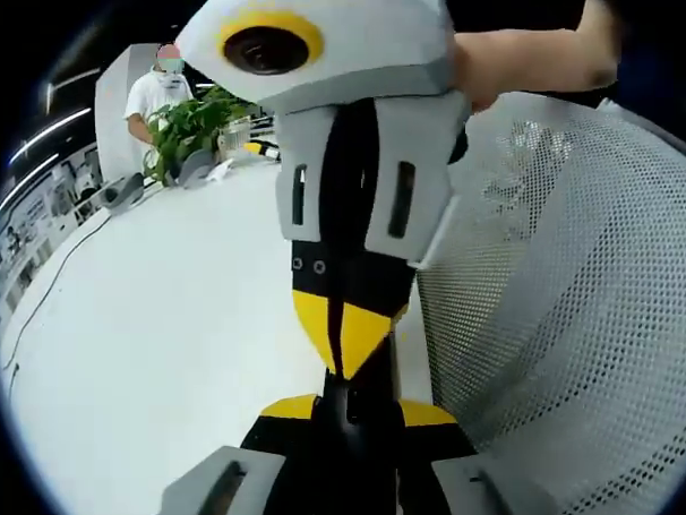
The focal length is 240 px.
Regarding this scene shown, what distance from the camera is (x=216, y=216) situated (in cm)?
32.6

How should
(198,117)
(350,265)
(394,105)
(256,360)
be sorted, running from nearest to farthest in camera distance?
1. (394,105)
2. (350,265)
3. (256,360)
4. (198,117)

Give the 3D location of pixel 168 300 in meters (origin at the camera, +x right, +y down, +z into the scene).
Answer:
(-0.169, 0.036, 0.182)

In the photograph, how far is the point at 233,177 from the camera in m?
0.513

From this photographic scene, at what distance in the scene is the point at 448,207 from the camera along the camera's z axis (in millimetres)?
69

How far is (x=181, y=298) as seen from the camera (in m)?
0.185

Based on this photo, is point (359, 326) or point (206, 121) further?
point (206, 121)

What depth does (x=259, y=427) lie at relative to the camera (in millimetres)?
64

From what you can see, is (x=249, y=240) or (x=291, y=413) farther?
(x=249, y=240)

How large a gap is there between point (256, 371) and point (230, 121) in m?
0.684

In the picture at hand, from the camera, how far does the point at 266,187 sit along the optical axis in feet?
1.386

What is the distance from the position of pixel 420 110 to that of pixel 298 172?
57 mm

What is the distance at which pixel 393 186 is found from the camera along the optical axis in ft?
0.247

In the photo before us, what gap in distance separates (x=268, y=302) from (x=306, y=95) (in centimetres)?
15.2

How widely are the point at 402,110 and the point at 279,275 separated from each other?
17.5 cm

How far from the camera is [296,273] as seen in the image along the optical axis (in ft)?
0.345

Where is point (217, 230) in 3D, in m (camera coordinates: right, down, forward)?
(-0.168, -0.040, 0.290)

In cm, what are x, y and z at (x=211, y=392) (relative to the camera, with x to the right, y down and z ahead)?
(-8.5, 8.1, 11.6)

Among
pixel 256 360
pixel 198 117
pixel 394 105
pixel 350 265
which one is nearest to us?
pixel 394 105

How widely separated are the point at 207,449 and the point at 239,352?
0.071 m

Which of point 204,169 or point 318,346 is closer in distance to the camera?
point 318,346

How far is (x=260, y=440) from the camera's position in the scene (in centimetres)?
5.7
